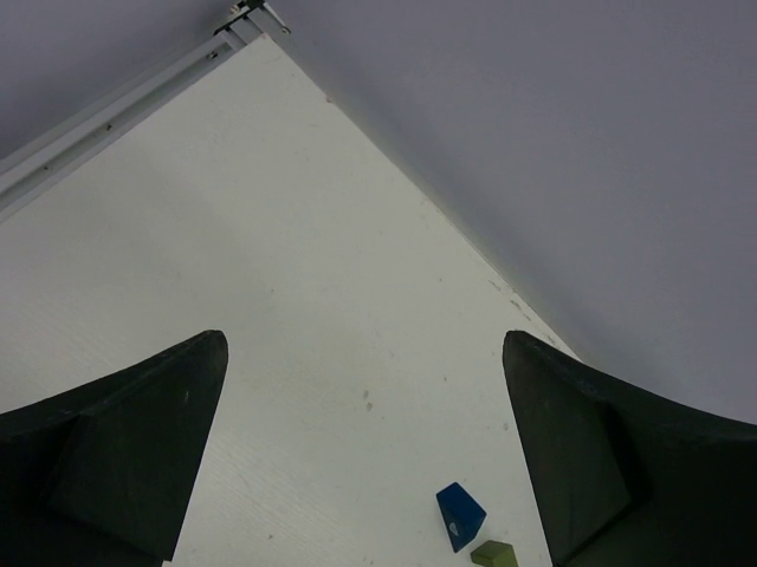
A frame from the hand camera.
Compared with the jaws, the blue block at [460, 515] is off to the right.
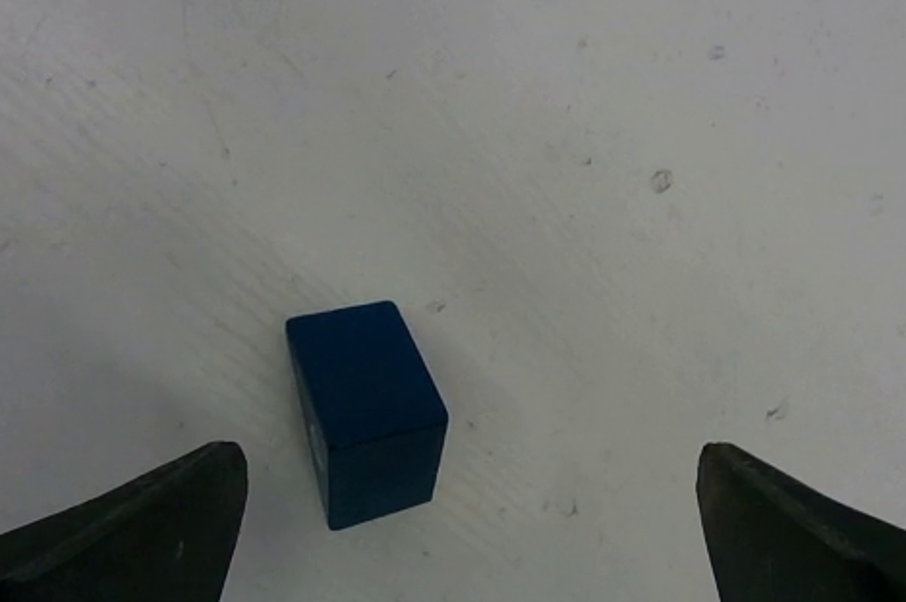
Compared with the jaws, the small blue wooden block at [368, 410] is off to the left.
